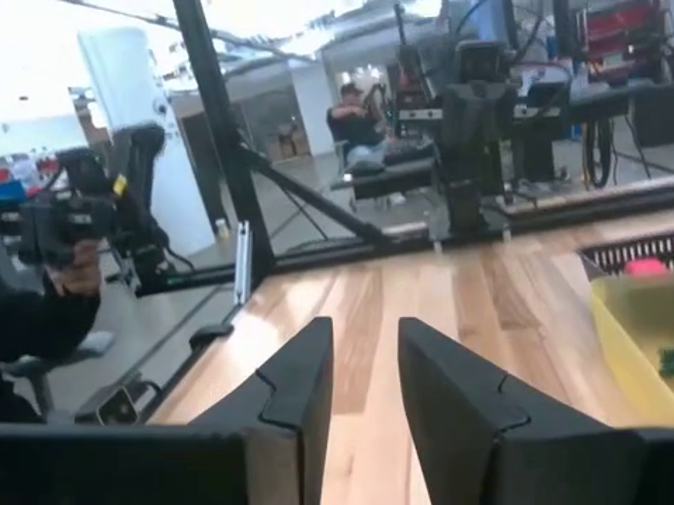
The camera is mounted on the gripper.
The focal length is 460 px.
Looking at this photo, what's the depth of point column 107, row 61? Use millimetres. It's about 3297 mm away.
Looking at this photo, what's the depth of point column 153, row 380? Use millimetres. It's about 517 mm away.
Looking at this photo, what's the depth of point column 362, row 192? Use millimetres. It's about 1171 mm away.
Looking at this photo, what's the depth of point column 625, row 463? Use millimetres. It's about 39 mm away.
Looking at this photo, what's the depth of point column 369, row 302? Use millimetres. It's about 622 mm away.
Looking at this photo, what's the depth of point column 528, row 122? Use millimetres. It's about 519 mm away.
